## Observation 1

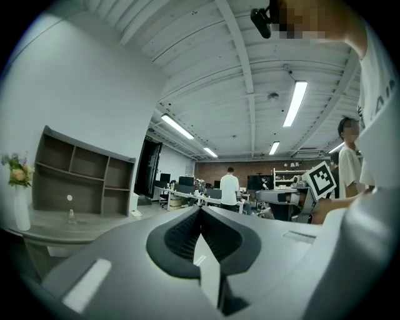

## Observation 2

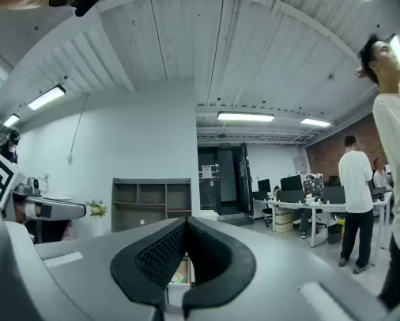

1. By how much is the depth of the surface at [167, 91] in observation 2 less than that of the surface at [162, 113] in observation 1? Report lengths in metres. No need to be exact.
0.6
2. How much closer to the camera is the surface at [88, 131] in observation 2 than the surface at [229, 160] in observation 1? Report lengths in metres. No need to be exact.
3.7
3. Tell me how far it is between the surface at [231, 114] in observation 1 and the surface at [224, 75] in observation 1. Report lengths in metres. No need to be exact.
1.0
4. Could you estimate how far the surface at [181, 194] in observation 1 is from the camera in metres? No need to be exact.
2.8
